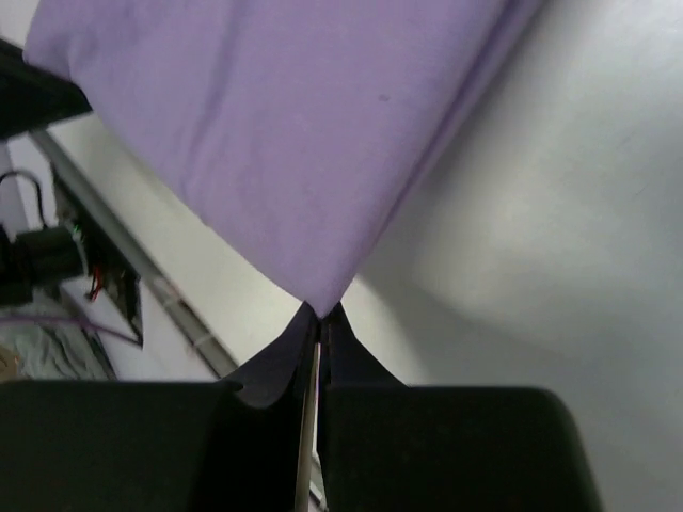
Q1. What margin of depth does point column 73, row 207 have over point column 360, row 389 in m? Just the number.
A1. 0.438

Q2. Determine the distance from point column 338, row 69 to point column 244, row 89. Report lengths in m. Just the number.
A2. 0.045

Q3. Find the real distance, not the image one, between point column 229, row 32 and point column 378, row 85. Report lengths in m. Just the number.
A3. 0.074

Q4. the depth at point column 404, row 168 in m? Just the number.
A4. 0.127

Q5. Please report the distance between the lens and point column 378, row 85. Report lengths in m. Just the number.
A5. 0.127

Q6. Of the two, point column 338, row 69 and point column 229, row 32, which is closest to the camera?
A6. point column 338, row 69

